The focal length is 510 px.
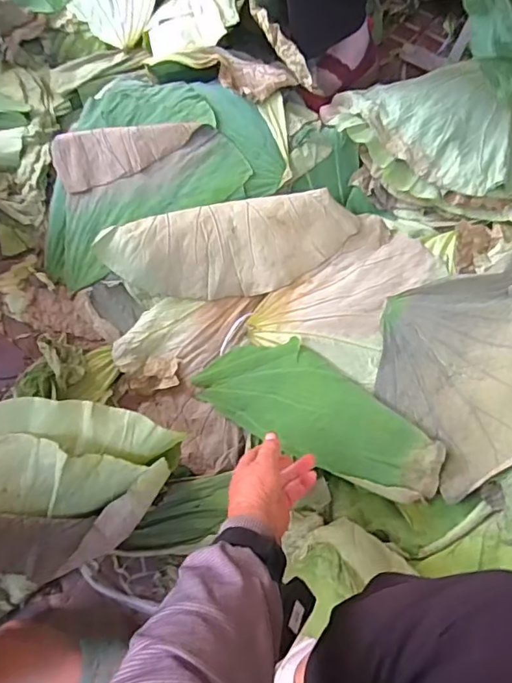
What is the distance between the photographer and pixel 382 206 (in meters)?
0.79

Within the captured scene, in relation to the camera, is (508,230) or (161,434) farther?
(508,230)

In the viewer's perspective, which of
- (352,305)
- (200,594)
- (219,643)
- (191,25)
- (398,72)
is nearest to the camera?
(219,643)

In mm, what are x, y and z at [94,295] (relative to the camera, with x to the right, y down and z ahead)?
(-238, -68, 765)

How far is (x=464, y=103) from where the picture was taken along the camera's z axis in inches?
30.60

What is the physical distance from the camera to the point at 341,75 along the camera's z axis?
2.953 feet

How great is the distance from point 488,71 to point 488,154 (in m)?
0.12

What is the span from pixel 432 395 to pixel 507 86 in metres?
0.41

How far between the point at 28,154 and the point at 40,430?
534 mm

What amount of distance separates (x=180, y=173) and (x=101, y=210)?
132 mm

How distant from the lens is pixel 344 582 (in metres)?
0.56

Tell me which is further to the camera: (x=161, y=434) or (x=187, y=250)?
(x=187, y=250)

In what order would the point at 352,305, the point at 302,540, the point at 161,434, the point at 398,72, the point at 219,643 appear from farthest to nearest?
1. the point at 398,72
2. the point at 352,305
3. the point at 302,540
4. the point at 161,434
5. the point at 219,643

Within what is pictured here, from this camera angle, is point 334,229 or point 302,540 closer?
point 302,540

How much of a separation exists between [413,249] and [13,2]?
82.7 centimetres

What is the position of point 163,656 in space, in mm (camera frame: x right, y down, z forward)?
(-52, 177, 281)

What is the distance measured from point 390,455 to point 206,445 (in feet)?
0.79

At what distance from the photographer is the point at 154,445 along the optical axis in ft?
1.78

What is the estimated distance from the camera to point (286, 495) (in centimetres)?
53.5

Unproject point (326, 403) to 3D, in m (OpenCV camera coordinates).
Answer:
(0.088, 0.077, 0.627)

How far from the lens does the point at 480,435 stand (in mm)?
596

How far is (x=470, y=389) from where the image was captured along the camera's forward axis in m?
0.62

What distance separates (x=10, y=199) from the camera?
0.84 meters
